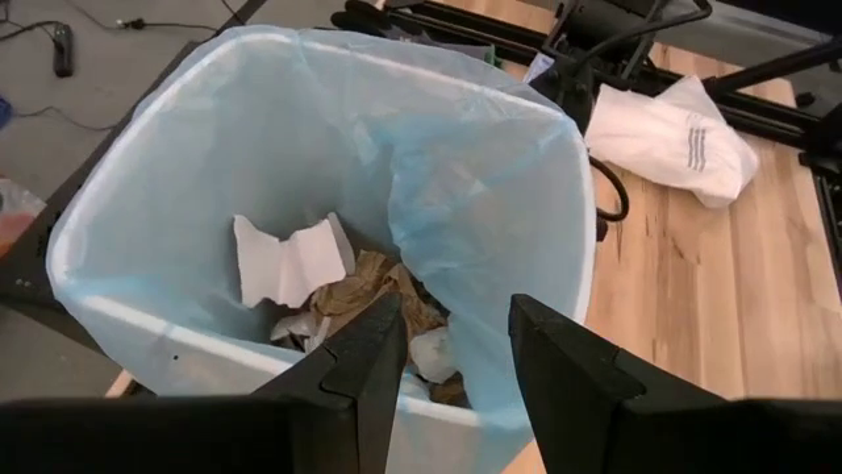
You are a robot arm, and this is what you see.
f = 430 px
<question>Of the left or right border of the picture, which does the trash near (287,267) sit away from?
a: left b: right</question>
<answer>b</answer>
<question>To push the trash off the farther of the photo's left and right edges, which side of it do I poke, left or right?
a: left b: right</question>
<answer>a</answer>
